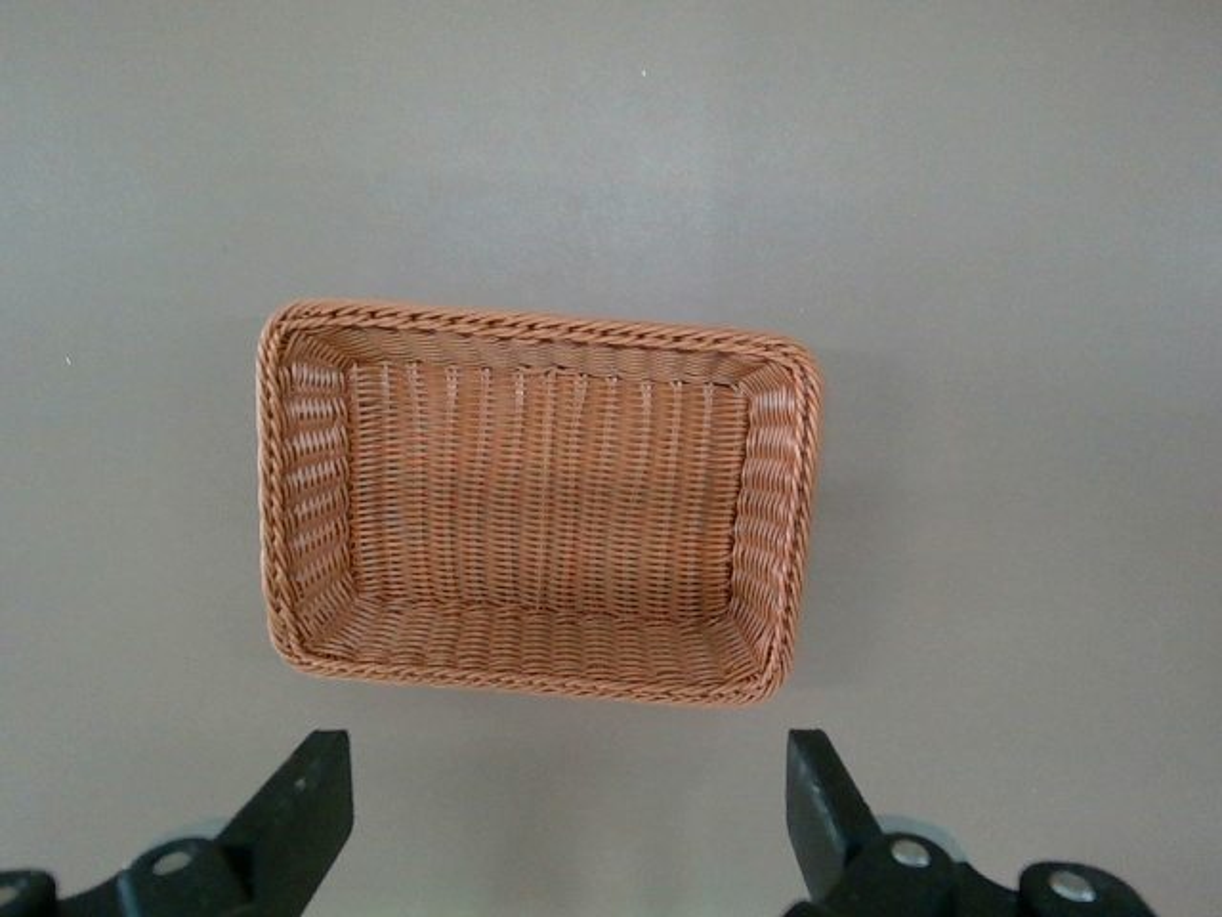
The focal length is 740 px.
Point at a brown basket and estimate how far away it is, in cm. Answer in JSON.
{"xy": [554, 505], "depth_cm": 51.7}
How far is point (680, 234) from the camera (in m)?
0.487
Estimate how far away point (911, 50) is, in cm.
46.4
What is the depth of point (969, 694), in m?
0.549
